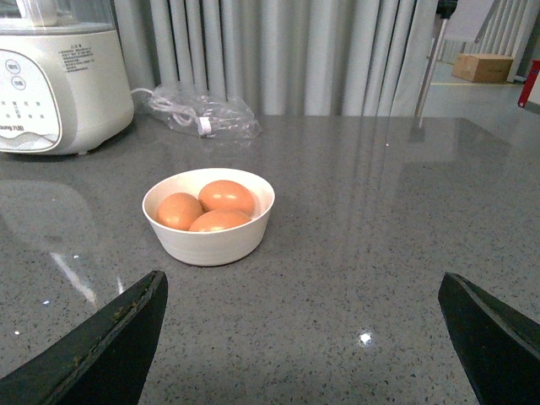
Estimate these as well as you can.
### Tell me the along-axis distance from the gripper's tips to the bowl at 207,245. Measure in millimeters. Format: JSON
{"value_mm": 142}

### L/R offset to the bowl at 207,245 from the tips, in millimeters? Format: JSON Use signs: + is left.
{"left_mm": 59}

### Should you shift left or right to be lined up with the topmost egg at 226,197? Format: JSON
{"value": "left"}

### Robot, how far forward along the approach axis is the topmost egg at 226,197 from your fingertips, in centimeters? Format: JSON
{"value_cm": 21.4}

